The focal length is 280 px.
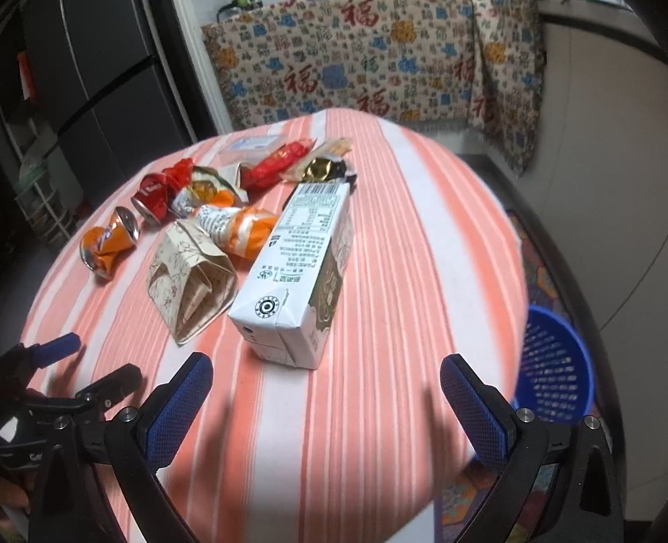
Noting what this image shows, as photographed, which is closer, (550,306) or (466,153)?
(550,306)

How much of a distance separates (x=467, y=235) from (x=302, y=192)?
0.139 meters

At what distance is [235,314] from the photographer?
0.431 ft

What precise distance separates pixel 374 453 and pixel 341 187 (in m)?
0.174

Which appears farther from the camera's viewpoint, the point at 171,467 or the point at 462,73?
the point at 462,73

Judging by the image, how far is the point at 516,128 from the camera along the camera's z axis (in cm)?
68.4

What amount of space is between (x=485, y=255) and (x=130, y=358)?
1.004ft

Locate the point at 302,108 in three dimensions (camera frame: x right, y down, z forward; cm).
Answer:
(-12.0, -64.6, 95.2)

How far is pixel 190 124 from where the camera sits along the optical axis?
94.7 cm

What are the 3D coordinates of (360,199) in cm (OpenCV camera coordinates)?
(2.7, -7.1, 26.5)

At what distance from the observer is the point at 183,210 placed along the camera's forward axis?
0.273 m

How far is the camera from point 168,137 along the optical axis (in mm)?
986

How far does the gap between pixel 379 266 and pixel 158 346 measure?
18.8cm

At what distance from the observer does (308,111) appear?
0.961 metres

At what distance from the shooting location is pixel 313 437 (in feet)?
0.432

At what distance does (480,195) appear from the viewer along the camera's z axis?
0.805 feet

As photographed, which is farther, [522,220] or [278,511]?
[522,220]

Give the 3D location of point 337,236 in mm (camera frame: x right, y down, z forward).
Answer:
(2, -22, 174)

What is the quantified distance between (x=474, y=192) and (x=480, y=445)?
9.71 inches

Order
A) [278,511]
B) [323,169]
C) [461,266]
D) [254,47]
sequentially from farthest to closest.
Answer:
1. [254,47]
2. [323,169]
3. [461,266]
4. [278,511]

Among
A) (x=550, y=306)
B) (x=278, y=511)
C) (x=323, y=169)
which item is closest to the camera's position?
(x=278, y=511)

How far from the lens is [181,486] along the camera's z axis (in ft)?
0.365

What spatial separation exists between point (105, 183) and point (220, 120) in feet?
2.919
